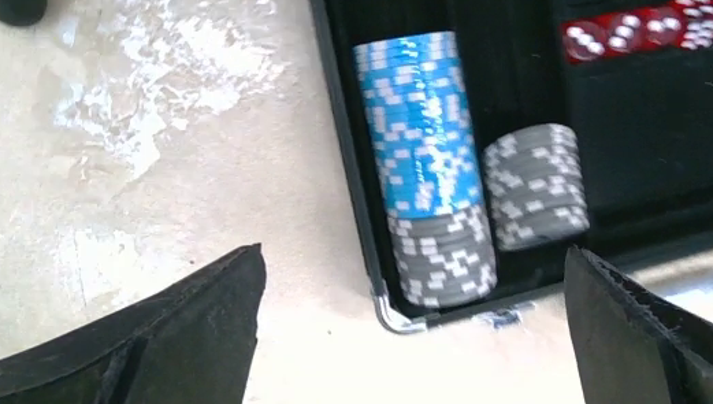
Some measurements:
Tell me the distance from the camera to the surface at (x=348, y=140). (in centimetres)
Its depth is about 22.6 centimeters.
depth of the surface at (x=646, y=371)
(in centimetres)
Its depth is about 8.8 centimeters.
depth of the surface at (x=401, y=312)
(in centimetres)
It's 24.2 centimeters away.
